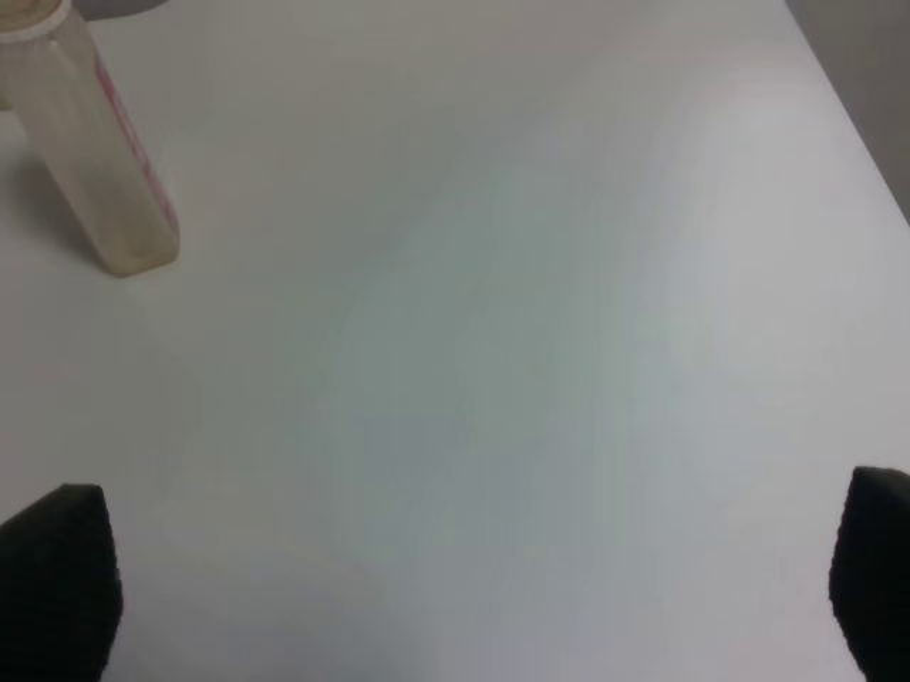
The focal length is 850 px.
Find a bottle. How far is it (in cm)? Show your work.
Pixel: (107, 171)
Edges: (40, 152), (126, 112)
Span in pixels = sqrt((126 - 40)**2 + (152 - 112)**2) = 95 px
Actual span ~ 4.0 cm
Depth = focal length * actual span / span in pixels = 850 * 4.0 / 95 = 35.8 cm
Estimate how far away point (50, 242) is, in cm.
45.6
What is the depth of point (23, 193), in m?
0.481
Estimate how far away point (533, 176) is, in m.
0.477
